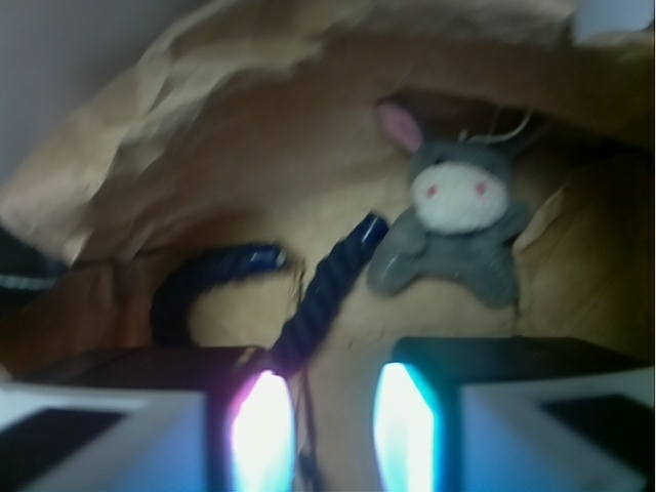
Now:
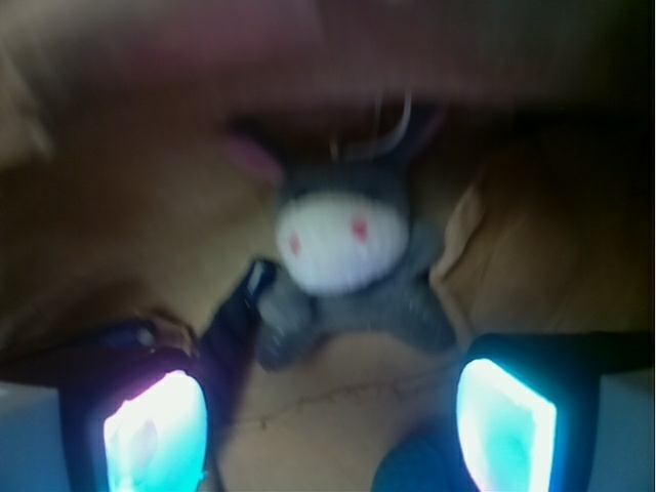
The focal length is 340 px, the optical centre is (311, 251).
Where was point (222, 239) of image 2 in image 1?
[344, 192]
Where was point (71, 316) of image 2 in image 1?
[197, 232]
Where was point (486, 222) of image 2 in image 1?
[560, 218]
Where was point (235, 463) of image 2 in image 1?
[320, 370]
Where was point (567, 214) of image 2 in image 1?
[619, 224]
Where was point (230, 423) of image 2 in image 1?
[322, 338]
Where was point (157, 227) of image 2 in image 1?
[294, 172]
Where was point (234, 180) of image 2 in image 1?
[369, 147]
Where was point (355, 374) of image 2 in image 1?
[432, 315]
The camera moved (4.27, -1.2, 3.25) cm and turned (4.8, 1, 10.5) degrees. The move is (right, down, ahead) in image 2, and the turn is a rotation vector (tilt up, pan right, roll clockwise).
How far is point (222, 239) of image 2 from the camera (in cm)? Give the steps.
In image 1: (344, 192)
Lens distortion: small
Without the rotation = (344, 192) rotated by (-4.8, -1, -10.5) degrees = (329, 216)
Parallax in x = 329 - 222 = 107 px
Pixels from centre = 329 - 311 = 18 px
Depth = (focal length * move right - pixels from centre * move ahead) / parallax = (340 * 4.27 - 18 * 3.25) / 107 = (1451.8 - 58.5) / 107 = 1393.3 / 107 = 13.0 cm
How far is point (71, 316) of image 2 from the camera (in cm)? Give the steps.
In image 1: (197, 232)
Lens distortion: too large to triangulate
Estimated depth: about 14.1 cm
